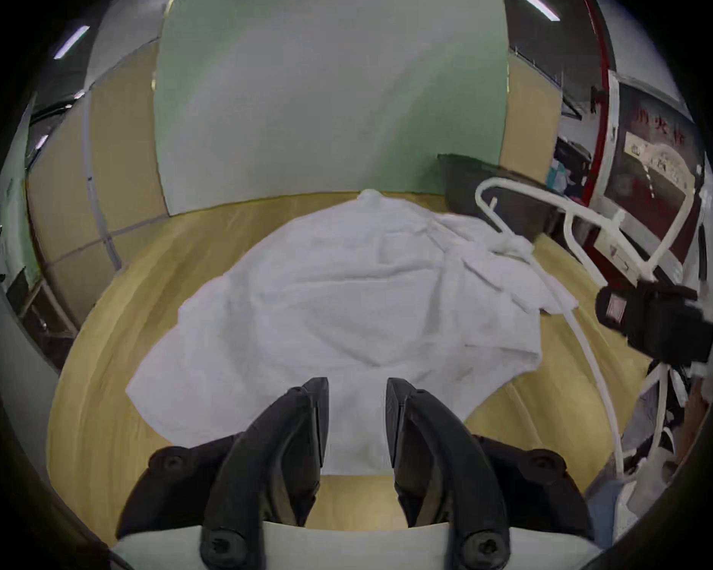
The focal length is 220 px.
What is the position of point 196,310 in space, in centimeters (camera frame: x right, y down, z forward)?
(-19.9, 3.2, 22.0)

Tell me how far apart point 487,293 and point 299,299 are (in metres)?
0.25

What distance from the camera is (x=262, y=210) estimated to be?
1.634 ft

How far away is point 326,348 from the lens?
200mm

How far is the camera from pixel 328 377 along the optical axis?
0.577 ft

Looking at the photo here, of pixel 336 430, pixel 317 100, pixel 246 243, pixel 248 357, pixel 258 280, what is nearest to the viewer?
pixel 336 430

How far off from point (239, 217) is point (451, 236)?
475 mm

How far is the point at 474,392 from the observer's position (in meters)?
0.17

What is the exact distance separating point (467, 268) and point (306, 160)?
498 millimetres

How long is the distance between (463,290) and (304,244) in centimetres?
25.2

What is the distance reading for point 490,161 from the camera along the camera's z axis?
594mm

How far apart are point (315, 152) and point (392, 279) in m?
0.46

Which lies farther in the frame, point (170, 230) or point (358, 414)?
point (170, 230)

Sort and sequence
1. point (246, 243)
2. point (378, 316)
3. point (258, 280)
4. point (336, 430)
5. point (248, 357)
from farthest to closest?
point (246, 243), point (258, 280), point (378, 316), point (248, 357), point (336, 430)

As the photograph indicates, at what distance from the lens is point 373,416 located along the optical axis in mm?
151

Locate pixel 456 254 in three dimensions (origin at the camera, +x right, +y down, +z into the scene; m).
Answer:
(0.157, -0.049, 0.315)

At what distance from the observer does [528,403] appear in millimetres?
150

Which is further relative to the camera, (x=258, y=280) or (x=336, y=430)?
(x=258, y=280)

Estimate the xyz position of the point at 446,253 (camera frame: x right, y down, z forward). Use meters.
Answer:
(0.142, -0.051, 0.323)

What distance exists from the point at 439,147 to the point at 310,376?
0.70 meters

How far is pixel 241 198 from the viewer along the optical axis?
54.9 centimetres

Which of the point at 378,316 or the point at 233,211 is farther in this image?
the point at 233,211

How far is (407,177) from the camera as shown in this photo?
60.5 centimetres
